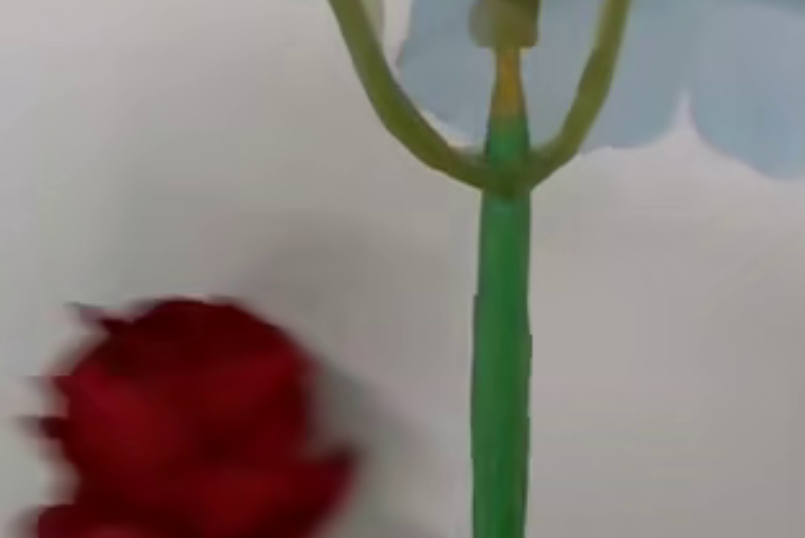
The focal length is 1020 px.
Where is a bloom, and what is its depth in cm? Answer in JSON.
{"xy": [194, 444], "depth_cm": 23.2}
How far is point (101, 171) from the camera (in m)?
0.33
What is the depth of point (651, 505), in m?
0.25
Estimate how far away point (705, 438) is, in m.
0.25
